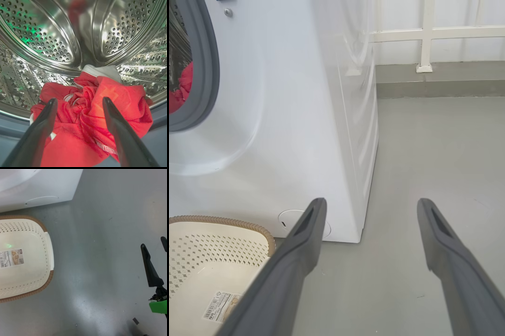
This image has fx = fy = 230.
[request] Need the camera-distance difference: the point at [380, 253] minus the point at [292, 56].
[reply] about 22.3 cm
[request] whether the point at [392, 271] is farther from the viewer than the point at [192, 262]
Reply YES or NO.
[reply] NO
[request] In this image, is the point at [473, 227] over 100 cm away from the camera? Reply YES or NO.
[reply] NO
